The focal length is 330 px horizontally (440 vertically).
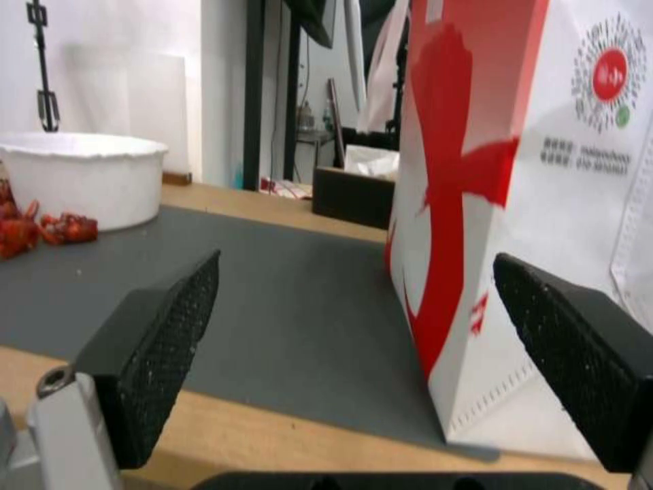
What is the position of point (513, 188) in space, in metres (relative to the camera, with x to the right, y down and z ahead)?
(0.102, -0.025, 0.180)

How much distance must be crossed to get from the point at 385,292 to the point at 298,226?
25.6 centimetres

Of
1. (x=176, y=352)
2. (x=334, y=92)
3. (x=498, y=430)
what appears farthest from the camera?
(x=334, y=92)

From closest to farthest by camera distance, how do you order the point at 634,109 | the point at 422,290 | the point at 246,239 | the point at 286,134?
the point at 634,109
the point at 422,290
the point at 246,239
the point at 286,134

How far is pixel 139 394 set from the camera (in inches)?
2.91

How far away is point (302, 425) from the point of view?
8.78 inches

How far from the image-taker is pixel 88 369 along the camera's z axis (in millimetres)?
69

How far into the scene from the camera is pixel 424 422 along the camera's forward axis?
234mm

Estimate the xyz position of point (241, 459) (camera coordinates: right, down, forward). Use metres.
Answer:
(-0.052, 0.094, 0.197)

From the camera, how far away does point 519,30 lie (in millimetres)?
171

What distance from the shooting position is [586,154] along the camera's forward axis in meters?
0.177

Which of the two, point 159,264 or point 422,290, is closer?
point 422,290

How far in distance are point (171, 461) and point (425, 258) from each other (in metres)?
0.208

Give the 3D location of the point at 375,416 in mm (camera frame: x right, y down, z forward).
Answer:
(34, 89, 236)

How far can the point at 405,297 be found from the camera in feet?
1.073

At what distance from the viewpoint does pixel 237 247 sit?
510 millimetres

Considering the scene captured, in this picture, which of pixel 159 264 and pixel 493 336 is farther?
pixel 159 264

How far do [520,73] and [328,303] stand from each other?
262 millimetres

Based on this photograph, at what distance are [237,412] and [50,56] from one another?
1024 mm

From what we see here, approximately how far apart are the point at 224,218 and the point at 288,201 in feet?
0.707

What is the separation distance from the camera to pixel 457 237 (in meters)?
0.220

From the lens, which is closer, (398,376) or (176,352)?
(176,352)

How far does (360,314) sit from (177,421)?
0.203m
